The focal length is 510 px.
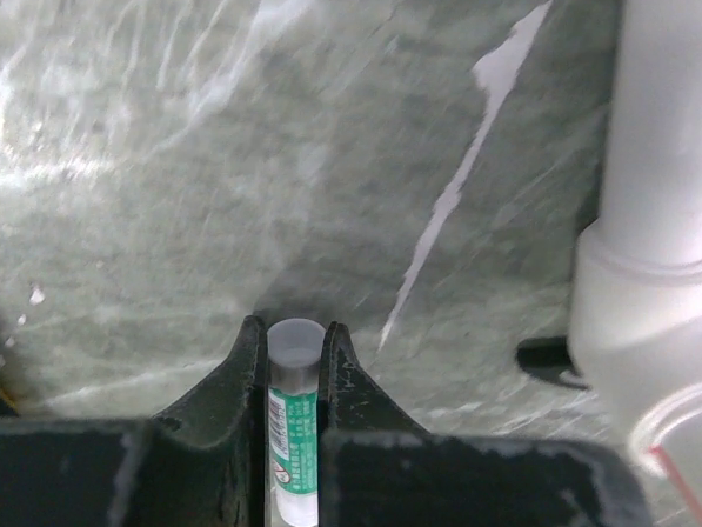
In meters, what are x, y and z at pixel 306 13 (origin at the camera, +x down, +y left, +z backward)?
(-0.053, 0.010, -0.107)

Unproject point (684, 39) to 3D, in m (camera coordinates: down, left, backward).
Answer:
(-0.041, -0.061, -0.095)

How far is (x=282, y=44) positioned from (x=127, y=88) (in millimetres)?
36

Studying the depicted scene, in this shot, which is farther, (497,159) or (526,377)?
(526,377)

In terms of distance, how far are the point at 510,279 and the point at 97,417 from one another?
0.465 feet

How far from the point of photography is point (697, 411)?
0.361ft

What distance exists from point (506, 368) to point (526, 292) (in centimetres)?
3.1

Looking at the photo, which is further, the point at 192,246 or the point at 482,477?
the point at 192,246

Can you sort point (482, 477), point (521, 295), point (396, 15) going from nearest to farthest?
point (482, 477) → point (396, 15) → point (521, 295)

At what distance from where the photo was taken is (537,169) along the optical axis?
5.22 inches

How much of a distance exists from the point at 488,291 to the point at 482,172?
3.9 cm

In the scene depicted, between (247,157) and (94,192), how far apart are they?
0.130 ft

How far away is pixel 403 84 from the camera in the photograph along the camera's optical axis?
0.385ft

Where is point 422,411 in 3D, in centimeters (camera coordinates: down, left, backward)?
(5.2, -2.5, -17.9)

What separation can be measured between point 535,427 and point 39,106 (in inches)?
7.33

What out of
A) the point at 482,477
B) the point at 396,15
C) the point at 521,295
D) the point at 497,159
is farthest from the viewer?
the point at 521,295

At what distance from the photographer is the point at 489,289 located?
15.2 centimetres

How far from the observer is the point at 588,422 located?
191 millimetres

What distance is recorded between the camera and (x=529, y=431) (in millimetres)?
190

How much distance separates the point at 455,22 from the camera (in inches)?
4.39

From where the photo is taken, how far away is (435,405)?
0.178 m

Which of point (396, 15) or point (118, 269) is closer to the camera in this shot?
point (396, 15)

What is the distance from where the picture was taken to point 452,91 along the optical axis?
0.392ft
